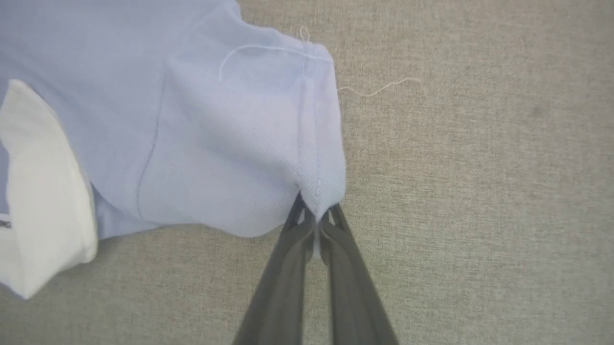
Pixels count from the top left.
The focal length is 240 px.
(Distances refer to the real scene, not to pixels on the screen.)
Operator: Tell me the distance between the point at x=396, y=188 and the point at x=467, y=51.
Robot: The point at x=467, y=51 lies at a distance from the point at x=396, y=188 of about 98 millimeters.
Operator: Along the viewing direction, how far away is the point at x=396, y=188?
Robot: The estimated depth of the point at x=396, y=188 from the camera is 134 millimeters.
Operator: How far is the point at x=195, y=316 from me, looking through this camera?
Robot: In camera coordinates, the point at x=195, y=316 has a depth of 129 millimeters.
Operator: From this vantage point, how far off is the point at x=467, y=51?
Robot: The point at x=467, y=51 appears at a camera distance of 145 millimeters.
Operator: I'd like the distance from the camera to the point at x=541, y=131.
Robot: The range from the camera to the point at x=541, y=131 is 137 millimeters.
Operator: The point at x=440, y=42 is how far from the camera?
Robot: Measured from the camera, the point at x=440, y=42 is 147 millimeters away.
